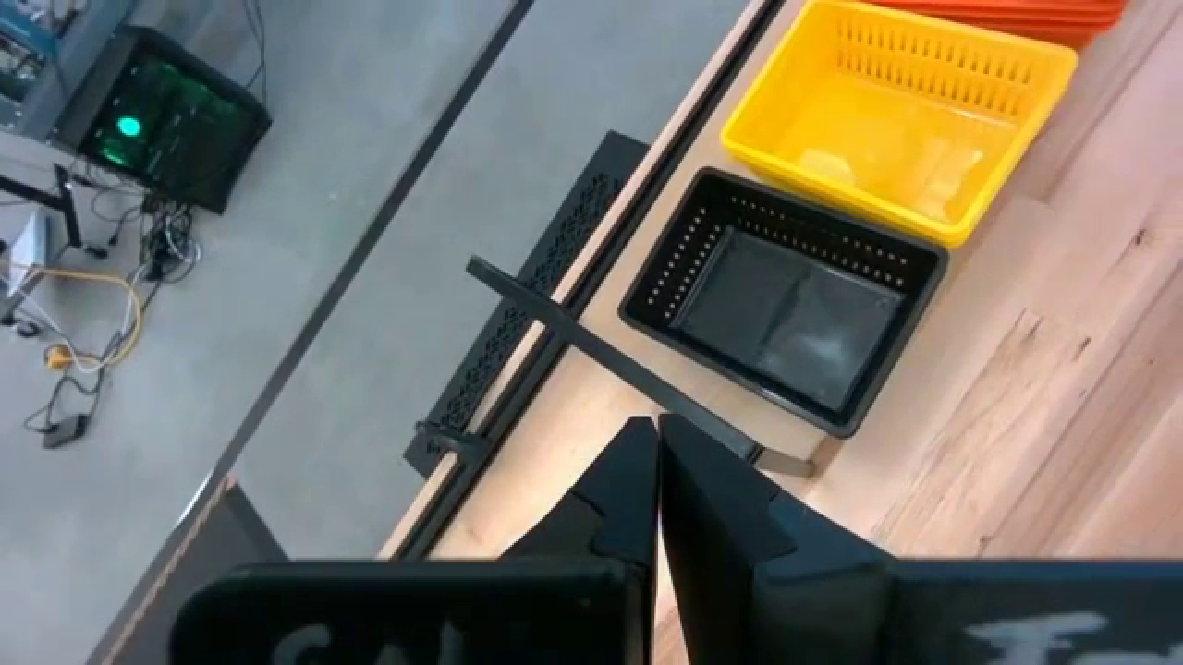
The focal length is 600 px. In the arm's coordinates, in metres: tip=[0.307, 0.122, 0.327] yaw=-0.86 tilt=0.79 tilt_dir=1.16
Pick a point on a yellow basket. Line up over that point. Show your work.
Yellow basket: at (890, 117)
Where the gripper would land: (818, 523)
Gap right in the image ≈ 0.082 m
Gap up in the image ≈ 0.249 m
Image right, in the arm's axes = (cos(yaw), sin(yaw)) = (cos(-0.86), sin(-0.86)) = (0.652, -0.758)
Image up, in the arm's axes = (-sin(yaw), cos(yaw)) = (0.758, 0.652)
Move = gap right × image right + gap up × image up = 0.082 × (0.652, -0.758) + 0.249 × (0.758, 0.652) = (0.242, 0.100) m
New position = tip + move = (0.307, 0.122) + (0.242, 0.100) = (0.549, 0.222) m
Length of the move = √(0.242² + 0.100²) = 0.262 m
Lined up before moving (within 0.02 m)? 0.262 ≥ 0.02, so no
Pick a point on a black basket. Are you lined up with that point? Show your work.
Black basket: at (782, 289)
Where the gripper would land: (818, 523)
Gap right in the image ≈ -0.001 m
Gap up in the image ≈ 0.151 m
Image right, in the arm's axes = (cos(yaw), sin(yaw)) = (cos(-0.86), sin(-0.86)) = (0.652, -0.758)
Image up, in the arm's axes = (-sin(yaw), cos(yaw)) = (0.758, 0.652)
Move = gap right × image right + gap up × image up = -0.001 × (0.652, -0.758) + 0.151 × (0.758, 0.652) = (0.114, 0.099) m
New position = tip + move = (0.307, 0.122) + (0.114, 0.099) = (0.421, 0.221) m
Length of the move = √(0.114² + 0.099²) = 0.151 m
Lined up (within 0.02 m)? 0.151 ≥ 0.02, so no
